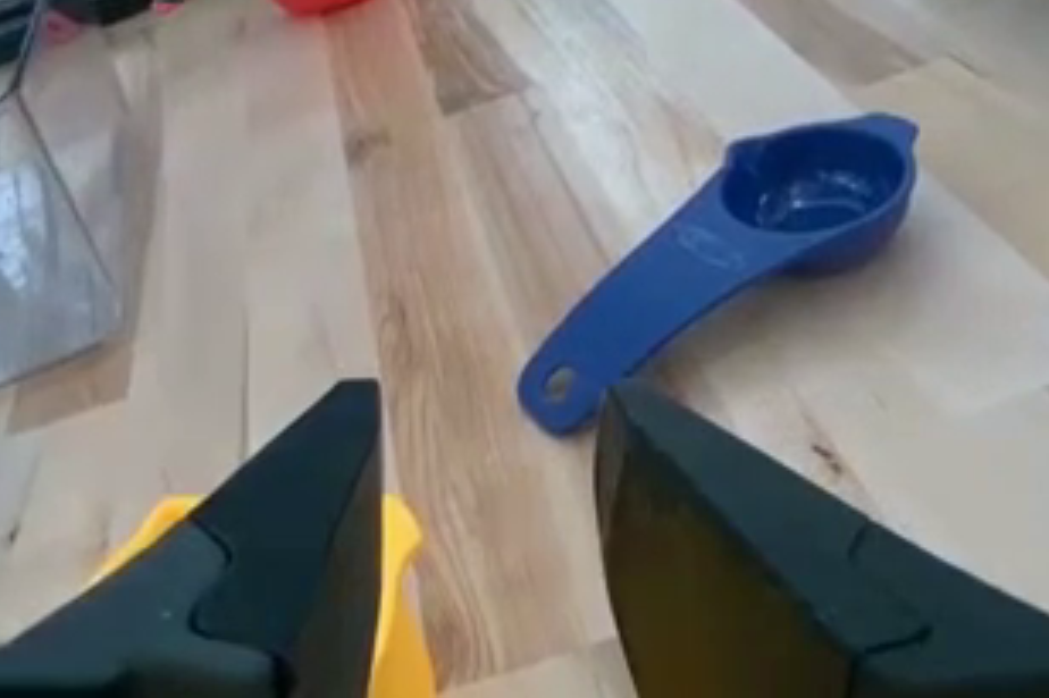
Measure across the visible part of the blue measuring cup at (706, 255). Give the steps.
Real size ≈ 12.6 cm
Edge pixels: (530, 359), (915, 134)
Size in the image = √((915 - 530)² + (359 - 134)²) = 446 px
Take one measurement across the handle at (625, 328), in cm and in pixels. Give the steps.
Real size ≈ 7.9 cm
Edge pixels: (527, 412), (745, 226)
Size in the image = √((745 - 527)² + (412 - 226)²) = 287 px
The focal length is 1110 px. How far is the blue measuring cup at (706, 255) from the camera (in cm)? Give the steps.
Depth = focal length · real size / size in the image = 1110 · 12.6 / 446 = 31.4 cm
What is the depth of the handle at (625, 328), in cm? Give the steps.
Depth = focal length · real size / size in the image = 1110 · 7.9 / 287 = 30.6 cm
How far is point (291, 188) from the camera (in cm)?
45.3
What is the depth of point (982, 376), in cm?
26.7
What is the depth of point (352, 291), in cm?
38.1
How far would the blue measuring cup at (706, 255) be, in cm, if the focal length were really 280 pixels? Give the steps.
Depth = focal length · real size / size in the image = 280 · 12.6 / 446 = 7.9 cm
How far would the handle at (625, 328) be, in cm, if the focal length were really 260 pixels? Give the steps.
Depth = focal length · real size / size in the image = 260 · 7.9 / 287 = 7.2 cm
